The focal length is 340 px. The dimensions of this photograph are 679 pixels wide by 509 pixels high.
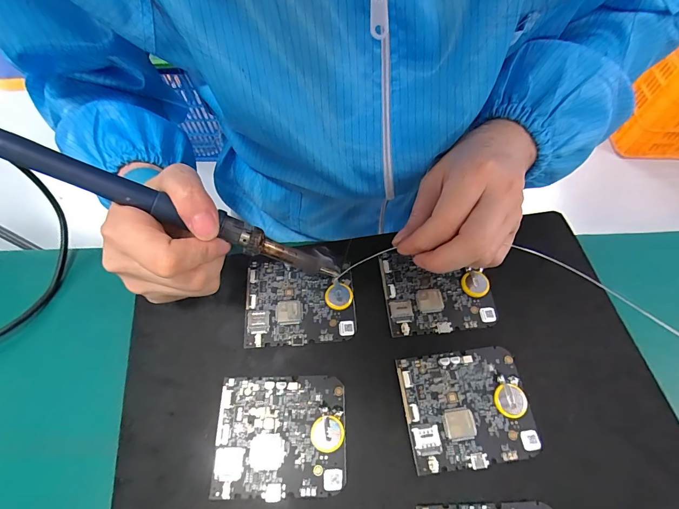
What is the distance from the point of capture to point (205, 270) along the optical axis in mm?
196

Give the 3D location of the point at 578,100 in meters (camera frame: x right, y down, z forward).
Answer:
(0.175, -0.113, 0.250)

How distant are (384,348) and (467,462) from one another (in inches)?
3.18

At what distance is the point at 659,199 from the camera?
56.77 inches

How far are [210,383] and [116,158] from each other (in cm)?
18.6

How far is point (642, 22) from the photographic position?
264 millimetres

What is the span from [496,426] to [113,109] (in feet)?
1.193

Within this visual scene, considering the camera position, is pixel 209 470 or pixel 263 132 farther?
pixel 263 132

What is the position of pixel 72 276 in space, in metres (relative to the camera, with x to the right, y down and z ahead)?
(-0.216, 0.018, 0.276)

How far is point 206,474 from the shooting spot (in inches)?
7.95

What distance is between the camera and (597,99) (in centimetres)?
25.3

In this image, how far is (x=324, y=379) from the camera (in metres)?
0.225

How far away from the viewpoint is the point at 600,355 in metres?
0.237

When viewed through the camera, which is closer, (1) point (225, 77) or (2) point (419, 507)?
(2) point (419, 507)

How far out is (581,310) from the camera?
0.254 m

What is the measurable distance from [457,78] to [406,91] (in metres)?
0.034

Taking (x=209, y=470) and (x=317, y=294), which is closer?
(x=209, y=470)

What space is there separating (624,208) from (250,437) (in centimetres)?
186.2

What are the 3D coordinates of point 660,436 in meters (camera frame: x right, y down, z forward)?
(0.201, 0.114, 0.214)

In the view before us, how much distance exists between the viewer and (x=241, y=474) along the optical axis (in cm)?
20.0

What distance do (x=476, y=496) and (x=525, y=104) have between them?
0.861 feet
